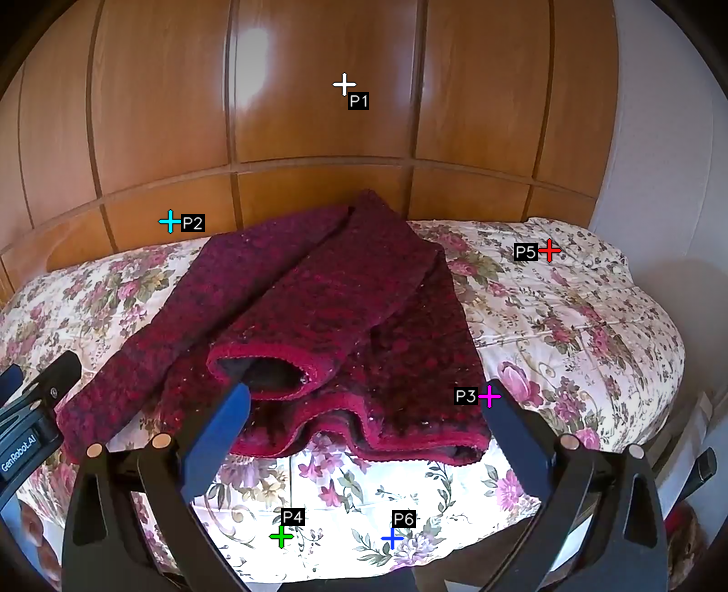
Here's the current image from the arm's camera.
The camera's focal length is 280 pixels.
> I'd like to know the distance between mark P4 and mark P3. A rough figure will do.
approximately 19 centimeters
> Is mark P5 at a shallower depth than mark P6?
no
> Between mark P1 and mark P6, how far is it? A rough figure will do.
approximately 69 centimeters
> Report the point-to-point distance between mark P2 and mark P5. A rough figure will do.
approximately 94 centimeters
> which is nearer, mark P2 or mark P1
mark P1
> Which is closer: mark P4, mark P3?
mark P3
